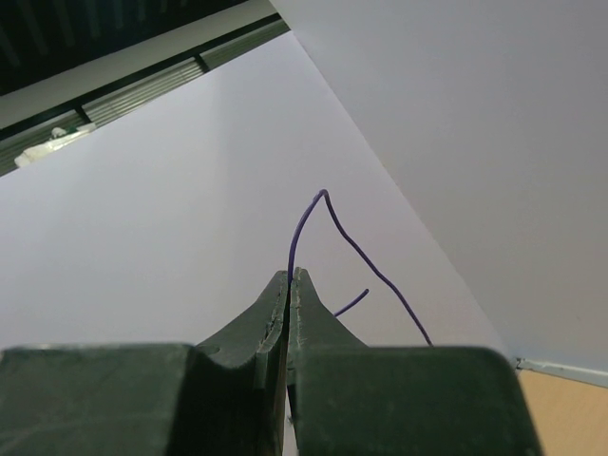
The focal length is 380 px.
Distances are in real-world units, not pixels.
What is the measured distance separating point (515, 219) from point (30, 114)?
234.1 cm

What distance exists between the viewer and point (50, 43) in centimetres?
183.6

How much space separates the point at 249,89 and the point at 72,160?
0.336m

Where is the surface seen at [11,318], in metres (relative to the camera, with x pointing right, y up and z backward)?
(-0.442, -0.132, -0.557)

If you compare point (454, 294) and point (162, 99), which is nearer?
point (162, 99)

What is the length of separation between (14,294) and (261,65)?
581 mm

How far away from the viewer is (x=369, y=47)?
2.138 feet

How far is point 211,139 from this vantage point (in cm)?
68.9

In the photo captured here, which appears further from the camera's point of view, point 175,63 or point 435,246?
point 175,63

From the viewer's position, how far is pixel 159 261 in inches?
25.11

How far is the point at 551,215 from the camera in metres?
0.603

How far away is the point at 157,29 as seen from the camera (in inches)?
87.11

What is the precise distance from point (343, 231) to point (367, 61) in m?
0.323

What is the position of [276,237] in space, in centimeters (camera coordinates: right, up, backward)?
(-5.5, -1.4, -71.5)

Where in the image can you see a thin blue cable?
(302, 223)

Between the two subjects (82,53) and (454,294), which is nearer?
(454,294)

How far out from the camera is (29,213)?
57.7cm

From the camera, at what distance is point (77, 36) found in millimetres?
1896
